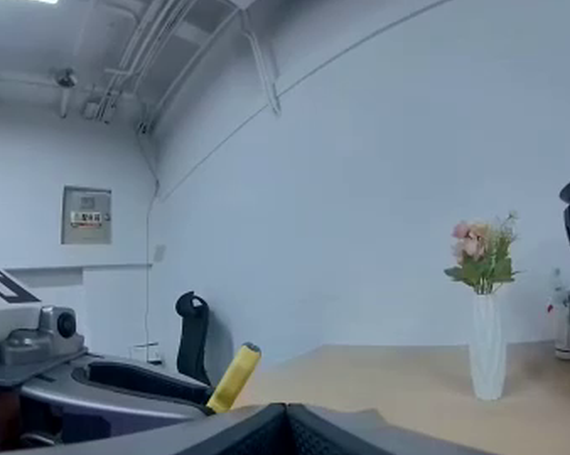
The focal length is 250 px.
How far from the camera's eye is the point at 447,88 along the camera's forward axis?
867 mm

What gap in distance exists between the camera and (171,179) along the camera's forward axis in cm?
242.4

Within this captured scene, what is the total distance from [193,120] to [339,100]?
1507mm

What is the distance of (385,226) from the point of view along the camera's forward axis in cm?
99.1

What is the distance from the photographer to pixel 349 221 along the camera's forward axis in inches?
43.41

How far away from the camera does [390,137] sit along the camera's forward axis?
1016 mm

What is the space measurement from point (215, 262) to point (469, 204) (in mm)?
1556

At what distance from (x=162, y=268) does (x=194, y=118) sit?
1.432 m

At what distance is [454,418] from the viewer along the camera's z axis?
0.315 meters

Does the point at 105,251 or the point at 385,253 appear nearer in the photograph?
the point at 385,253

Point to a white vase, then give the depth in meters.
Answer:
(484, 342), 0.363 meters

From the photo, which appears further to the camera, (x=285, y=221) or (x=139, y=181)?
(x=139, y=181)

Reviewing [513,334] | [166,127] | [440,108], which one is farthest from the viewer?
[166,127]

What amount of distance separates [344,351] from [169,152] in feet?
8.119

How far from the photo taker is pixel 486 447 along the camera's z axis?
217mm

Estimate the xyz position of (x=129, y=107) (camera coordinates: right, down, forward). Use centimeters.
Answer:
(-161.2, -131.9, 242.0)

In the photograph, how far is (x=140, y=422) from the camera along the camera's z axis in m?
0.089

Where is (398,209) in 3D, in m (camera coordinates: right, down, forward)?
(0.444, -0.080, 0.961)
